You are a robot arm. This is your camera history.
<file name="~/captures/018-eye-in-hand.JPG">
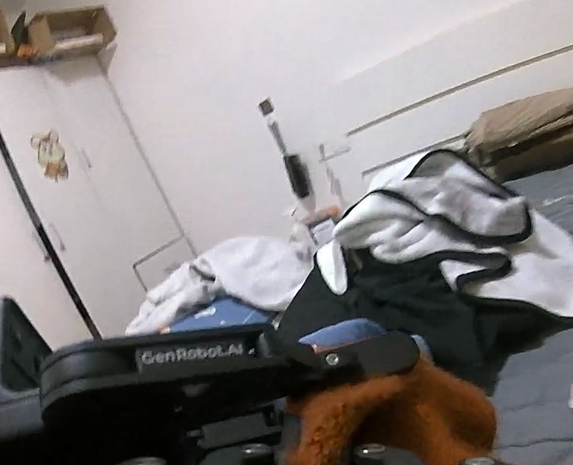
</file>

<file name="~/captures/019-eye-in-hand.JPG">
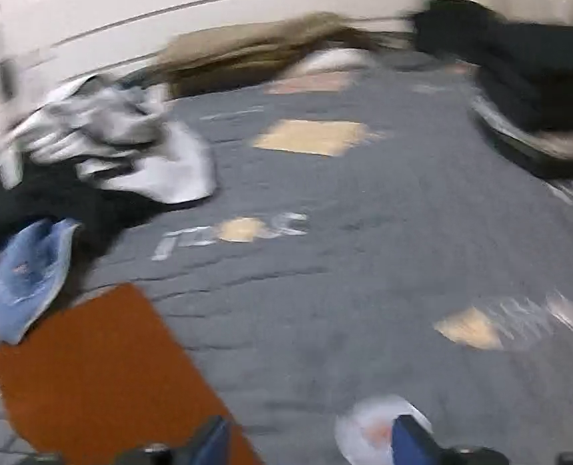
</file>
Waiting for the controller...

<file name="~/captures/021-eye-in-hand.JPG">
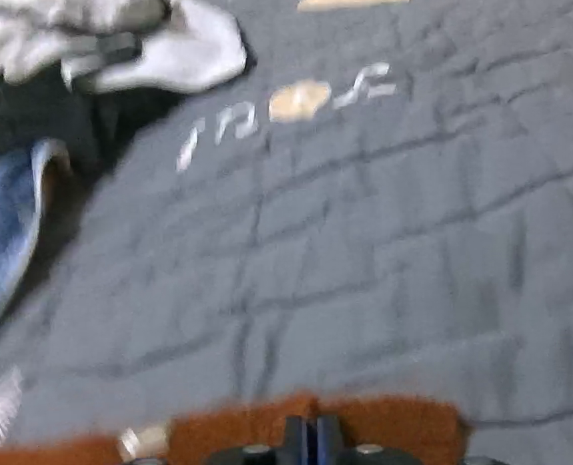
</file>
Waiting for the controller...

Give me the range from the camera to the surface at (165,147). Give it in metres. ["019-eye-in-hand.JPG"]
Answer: I'd say 0.86 metres.
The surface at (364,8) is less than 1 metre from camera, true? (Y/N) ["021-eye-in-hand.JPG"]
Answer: Y.
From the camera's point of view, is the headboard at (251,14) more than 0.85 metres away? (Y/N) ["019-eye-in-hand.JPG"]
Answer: Y.
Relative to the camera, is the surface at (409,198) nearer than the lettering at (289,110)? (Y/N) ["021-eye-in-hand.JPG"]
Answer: Y.
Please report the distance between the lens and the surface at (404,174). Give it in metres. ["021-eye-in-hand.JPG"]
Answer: It's 0.30 metres away.
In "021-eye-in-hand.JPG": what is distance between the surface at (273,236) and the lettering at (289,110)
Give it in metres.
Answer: That's roughly 0.16 metres.
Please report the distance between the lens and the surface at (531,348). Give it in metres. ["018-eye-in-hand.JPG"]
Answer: 0.49 metres.
